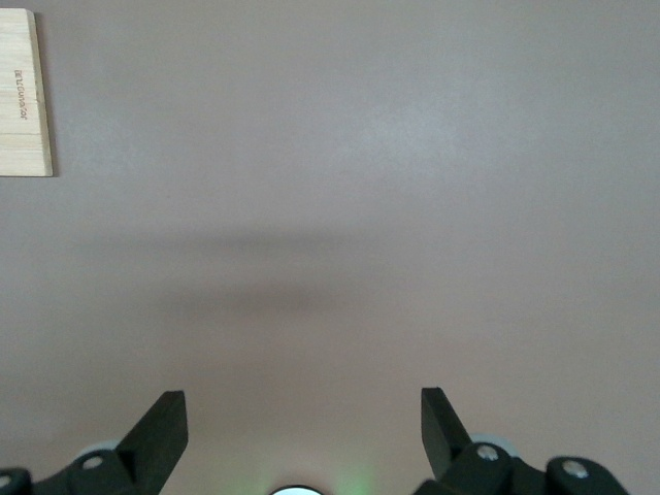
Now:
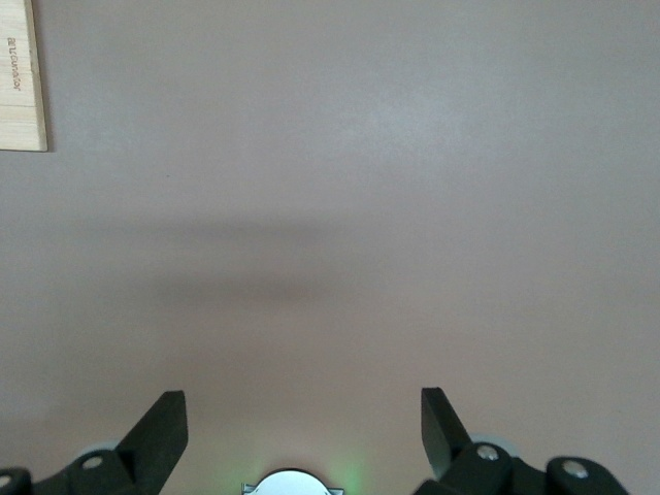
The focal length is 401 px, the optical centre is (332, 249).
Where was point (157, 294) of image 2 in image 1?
[160, 312]
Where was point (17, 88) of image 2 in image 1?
[23, 117]
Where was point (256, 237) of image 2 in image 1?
[256, 254]
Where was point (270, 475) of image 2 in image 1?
[275, 493]
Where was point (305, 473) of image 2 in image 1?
[311, 490]
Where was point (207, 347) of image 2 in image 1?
[211, 364]
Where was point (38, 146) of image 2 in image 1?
[44, 172]
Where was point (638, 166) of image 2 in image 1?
[635, 173]
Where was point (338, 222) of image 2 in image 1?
[337, 237]
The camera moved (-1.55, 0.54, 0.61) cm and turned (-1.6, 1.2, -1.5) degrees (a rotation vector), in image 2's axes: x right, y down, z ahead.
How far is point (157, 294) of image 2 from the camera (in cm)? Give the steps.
Match in image 1: (160, 312)
Lens distortion: small
With the camera's turn undone = (160, 312) rotated by (1.6, -1.2, 1.5) degrees = (149, 296)
Shift in x = 149 − 157 = -8 px, too small to triangulate
Depth ≈ 65.7 cm
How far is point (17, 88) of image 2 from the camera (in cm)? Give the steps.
Match in image 1: (23, 117)
Lens distortion: small
With the camera's turn undone = (23, 117) rotated by (1.6, -1.2, 1.5) degrees = (10, 94)
Shift in x = 10 − 17 = -7 px, too small to triangulate
Depth ≈ 57.3 cm
